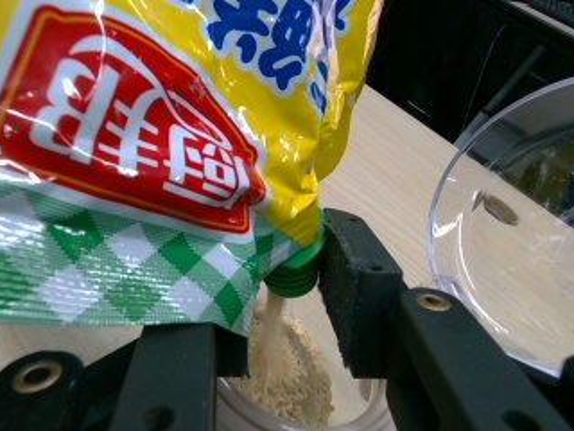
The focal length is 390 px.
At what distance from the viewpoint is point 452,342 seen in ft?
0.214

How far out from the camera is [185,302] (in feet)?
0.207

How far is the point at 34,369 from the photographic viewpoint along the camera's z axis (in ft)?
0.184

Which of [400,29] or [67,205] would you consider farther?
[400,29]

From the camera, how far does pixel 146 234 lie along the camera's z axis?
6.1 centimetres

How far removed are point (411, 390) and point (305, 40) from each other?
69 millimetres

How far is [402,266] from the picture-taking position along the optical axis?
306 mm

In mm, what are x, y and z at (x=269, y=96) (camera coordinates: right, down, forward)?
(-3, -23, 74)

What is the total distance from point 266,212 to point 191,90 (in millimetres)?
26

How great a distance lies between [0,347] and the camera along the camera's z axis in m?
0.155

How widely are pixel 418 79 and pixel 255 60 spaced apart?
201.5 cm

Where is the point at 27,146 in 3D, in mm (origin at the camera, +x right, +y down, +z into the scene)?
(-34, -9, 48)

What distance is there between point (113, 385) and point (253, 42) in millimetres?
65

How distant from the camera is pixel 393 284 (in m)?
0.079

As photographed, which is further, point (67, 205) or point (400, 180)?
point (400, 180)

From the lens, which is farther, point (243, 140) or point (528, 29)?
point (528, 29)

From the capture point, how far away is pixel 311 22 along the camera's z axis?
77mm
